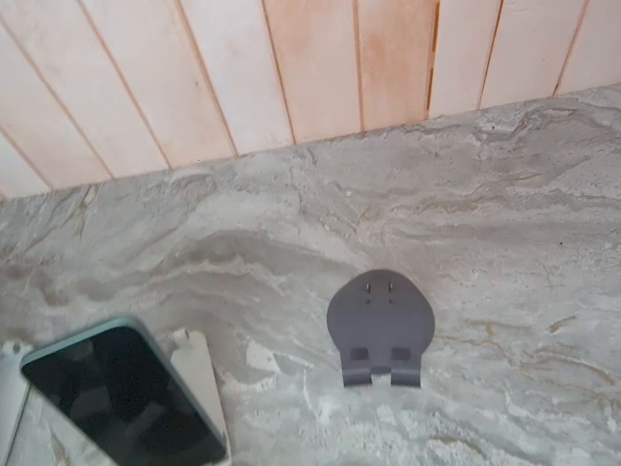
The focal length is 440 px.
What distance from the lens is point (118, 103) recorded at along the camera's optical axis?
1.397 feet

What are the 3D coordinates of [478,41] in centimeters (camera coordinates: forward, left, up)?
(41.0, -14.5, 15.5)

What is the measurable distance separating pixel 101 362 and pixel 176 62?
0.268m

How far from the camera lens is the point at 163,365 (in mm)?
247

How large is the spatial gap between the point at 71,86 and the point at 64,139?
0.216ft

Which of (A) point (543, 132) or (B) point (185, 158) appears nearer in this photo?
(A) point (543, 132)

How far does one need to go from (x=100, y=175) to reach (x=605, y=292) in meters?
0.502

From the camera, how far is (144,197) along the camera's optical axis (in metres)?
0.476

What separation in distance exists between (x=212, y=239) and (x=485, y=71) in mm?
299

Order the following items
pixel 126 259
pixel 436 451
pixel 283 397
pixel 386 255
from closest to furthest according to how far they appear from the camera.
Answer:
pixel 436 451 → pixel 283 397 → pixel 386 255 → pixel 126 259

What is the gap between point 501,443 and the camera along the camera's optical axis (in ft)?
1.002

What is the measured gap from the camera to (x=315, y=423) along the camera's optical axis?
33.0 cm

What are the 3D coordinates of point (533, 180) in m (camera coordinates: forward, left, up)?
(0.412, -0.199, 0.042)

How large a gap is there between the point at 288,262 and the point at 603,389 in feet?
0.850

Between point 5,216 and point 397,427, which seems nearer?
point 397,427

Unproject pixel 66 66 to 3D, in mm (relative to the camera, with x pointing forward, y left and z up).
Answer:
(394, 220, 138)

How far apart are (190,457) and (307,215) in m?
0.228

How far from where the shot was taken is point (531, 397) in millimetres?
319

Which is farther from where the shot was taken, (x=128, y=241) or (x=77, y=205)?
(x=77, y=205)

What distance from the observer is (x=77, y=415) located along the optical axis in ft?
0.818

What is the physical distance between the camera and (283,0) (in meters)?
0.368

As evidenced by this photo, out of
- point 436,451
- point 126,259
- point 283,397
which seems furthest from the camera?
point 126,259

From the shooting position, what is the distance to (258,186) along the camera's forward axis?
1.506ft
